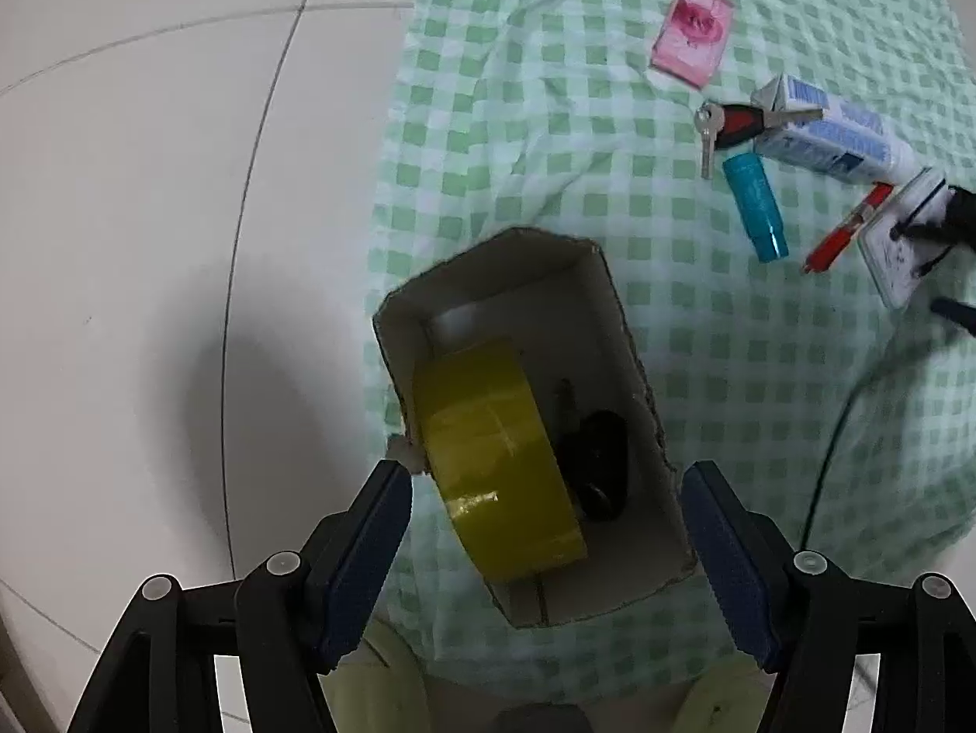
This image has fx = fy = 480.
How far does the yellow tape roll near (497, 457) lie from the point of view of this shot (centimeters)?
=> The range from the camera to the yellow tape roll near (497, 457) is 16.5 cm.
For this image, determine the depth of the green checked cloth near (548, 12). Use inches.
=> The camera is separated from the green checked cloth near (548, 12) by 10.2 in.
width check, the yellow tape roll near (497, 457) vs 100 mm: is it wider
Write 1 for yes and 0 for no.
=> 0
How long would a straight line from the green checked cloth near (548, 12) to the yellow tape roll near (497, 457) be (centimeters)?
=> Measured in 3D, the distance from the green checked cloth near (548, 12) to the yellow tape roll near (497, 457) is 27.5 cm.
